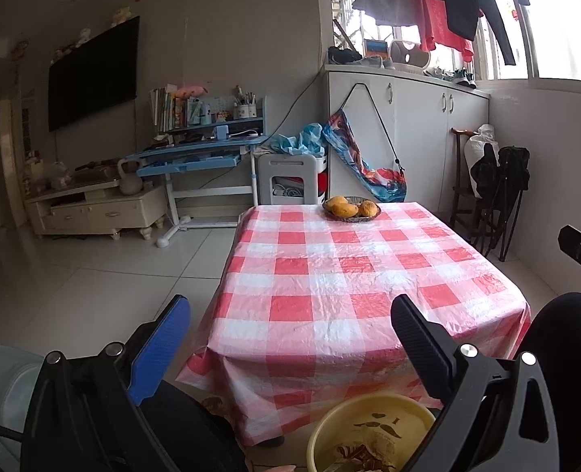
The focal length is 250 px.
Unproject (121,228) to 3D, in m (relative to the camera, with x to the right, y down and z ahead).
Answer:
(-1.134, -0.043, 1.398)

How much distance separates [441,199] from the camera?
1441 mm

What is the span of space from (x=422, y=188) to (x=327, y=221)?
1155 mm

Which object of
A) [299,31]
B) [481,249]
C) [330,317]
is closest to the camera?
[330,317]

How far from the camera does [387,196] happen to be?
1377 millimetres

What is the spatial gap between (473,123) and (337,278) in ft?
5.33

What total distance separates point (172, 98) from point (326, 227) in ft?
4.47

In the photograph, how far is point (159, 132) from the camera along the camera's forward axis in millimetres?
1321

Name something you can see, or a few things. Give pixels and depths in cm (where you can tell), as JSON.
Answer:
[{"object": "yellow bin", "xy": [372, 442]}, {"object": "checked table", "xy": [356, 280], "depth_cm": 37.6}, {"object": "fruit dish", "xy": [352, 208], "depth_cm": 58.9}]

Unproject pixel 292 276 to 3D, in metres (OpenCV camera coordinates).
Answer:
(0.003, 0.064, 0.391)

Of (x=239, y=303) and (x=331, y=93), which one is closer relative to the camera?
(x=239, y=303)

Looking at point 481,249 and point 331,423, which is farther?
point 481,249

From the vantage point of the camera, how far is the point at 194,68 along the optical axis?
1303mm

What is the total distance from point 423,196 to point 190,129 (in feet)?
5.18

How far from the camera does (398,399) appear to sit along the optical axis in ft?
1.06

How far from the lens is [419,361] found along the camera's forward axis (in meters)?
0.08

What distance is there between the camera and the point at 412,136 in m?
1.28

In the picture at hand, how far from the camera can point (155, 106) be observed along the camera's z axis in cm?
123.5
